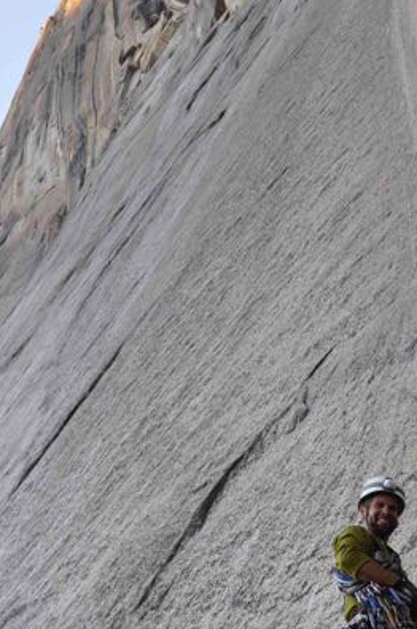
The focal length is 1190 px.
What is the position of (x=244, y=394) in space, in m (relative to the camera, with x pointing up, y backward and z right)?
(-0.36, -5.37, 0.16)

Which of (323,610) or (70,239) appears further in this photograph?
(70,239)

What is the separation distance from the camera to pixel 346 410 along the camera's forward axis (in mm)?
4462

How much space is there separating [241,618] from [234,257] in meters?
3.12

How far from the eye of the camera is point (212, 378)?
19.3ft

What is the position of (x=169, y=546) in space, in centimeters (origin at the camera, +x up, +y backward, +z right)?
(-97, -492, -16)

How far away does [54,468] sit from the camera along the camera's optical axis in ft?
24.0

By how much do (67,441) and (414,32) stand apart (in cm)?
362

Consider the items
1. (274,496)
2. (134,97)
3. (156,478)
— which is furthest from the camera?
(134,97)

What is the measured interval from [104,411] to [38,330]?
4389mm

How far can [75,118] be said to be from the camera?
19.1 m

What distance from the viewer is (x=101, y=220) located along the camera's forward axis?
482 inches

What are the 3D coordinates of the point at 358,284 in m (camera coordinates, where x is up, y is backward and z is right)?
(0.13, -5.07, 0.64)

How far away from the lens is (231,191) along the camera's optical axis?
7788 mm

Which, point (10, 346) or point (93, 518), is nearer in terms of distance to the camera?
point (93, 518)

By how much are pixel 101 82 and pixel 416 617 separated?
53.9 feet

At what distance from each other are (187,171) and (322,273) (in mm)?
4260

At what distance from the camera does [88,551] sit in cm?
572

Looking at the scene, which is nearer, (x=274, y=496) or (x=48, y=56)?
(x=274, y=496)

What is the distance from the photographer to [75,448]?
283 inches

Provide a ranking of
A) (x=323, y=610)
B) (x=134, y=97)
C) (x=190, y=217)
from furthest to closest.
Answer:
(x=134, y=97), (x=190, y=217), (x=323, y=610)

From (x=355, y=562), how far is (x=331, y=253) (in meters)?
2.57

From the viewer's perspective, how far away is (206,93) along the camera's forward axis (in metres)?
11.2
